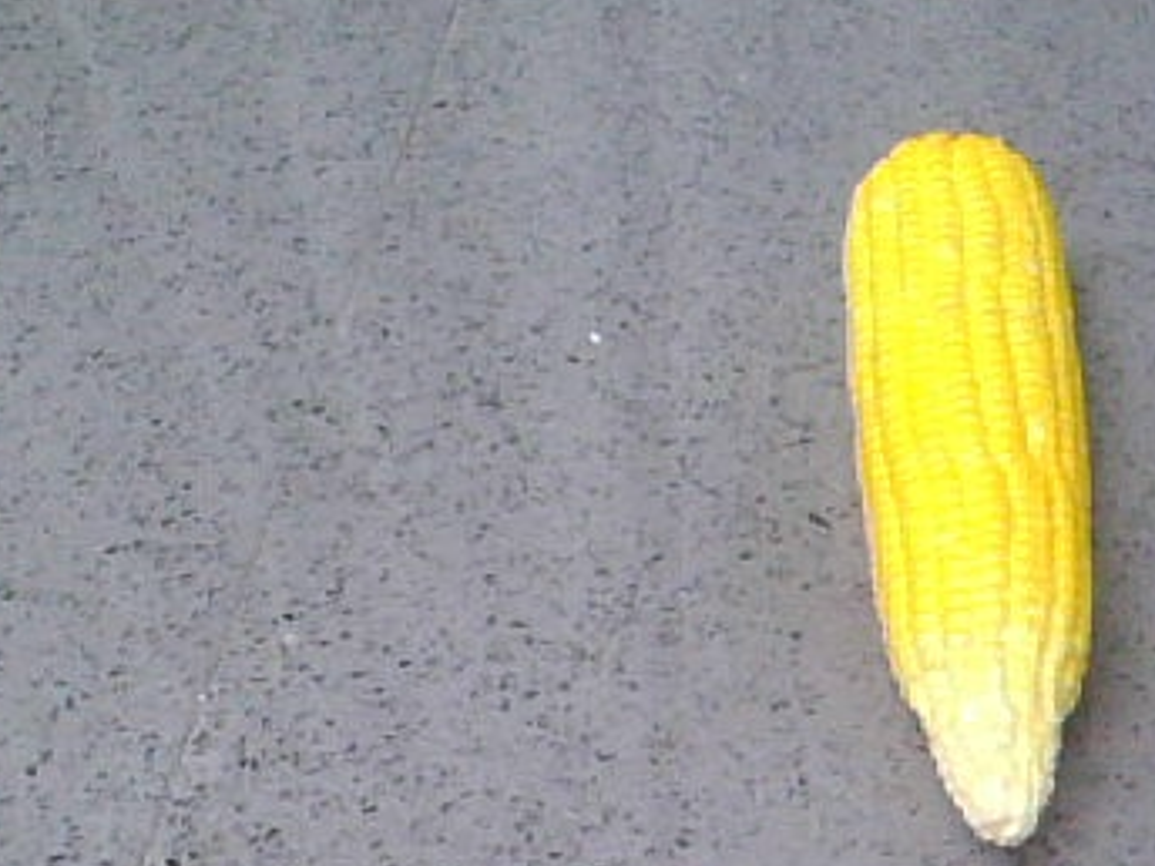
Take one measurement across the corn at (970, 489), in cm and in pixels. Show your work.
Real span ≈ 4.5 cm
Edges: (865, 498), (1089, 479)
Apparent span = sqrt((1089 - 865)^2 + (498 - 479)^2) = 225 px
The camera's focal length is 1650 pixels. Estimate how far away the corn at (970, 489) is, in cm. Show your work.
Distance from the camera = focal length * real span / apparent span = 1650 * 4.5 / 225 = 33.0 cm
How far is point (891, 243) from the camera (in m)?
0.369
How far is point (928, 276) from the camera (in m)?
0.357
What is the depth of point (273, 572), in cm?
36.0
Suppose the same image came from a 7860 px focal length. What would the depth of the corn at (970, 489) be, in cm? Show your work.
Distance from the camera = focal length * real span / apparent span = 7860 * 4.5 / 225 = 157.2 cm
